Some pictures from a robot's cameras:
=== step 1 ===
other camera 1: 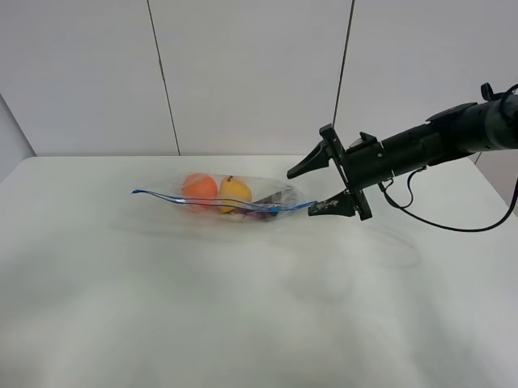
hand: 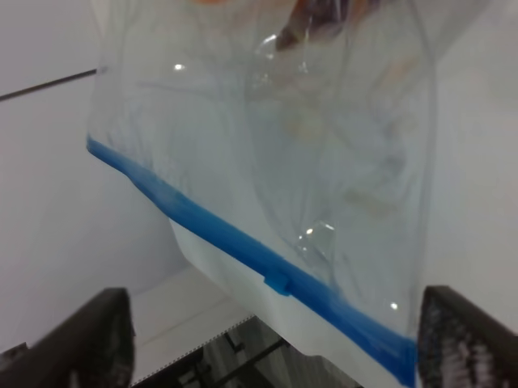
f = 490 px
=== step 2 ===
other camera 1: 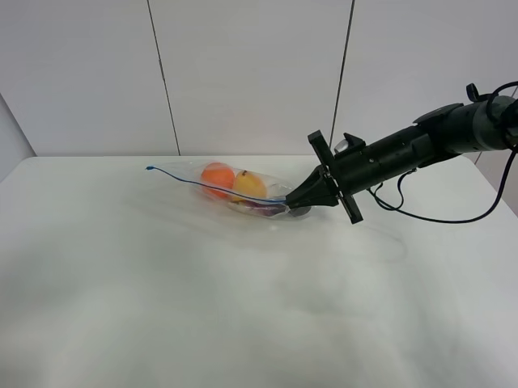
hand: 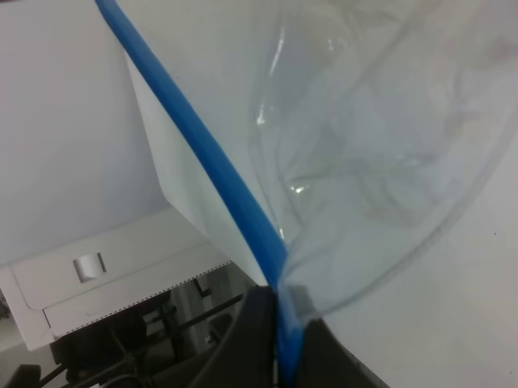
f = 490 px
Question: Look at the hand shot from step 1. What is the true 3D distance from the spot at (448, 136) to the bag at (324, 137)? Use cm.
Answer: around 10.0 cm

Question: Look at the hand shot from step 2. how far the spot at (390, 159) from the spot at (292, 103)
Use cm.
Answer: around 10.5 cm

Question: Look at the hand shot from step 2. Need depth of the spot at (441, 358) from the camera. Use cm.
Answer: around 28.1 cm

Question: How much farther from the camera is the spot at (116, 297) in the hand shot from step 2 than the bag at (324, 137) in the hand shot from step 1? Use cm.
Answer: 95.6 cm

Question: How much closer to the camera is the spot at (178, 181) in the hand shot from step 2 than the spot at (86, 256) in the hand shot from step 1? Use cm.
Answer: 17.0 cm

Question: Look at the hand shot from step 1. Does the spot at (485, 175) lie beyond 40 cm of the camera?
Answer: no

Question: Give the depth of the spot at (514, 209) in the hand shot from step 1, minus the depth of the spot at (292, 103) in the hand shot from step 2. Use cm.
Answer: -14.4 cm

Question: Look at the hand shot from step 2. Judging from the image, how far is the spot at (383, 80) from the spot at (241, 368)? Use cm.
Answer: around 20.3 cm

